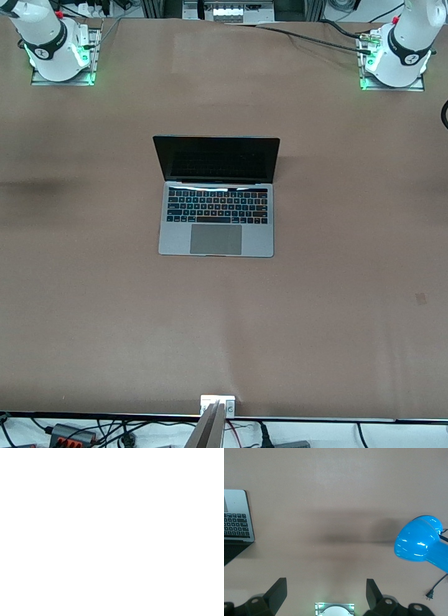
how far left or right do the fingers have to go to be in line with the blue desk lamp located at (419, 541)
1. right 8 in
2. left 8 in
1. right 8 in
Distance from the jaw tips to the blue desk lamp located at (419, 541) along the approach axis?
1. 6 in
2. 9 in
1. 6 in
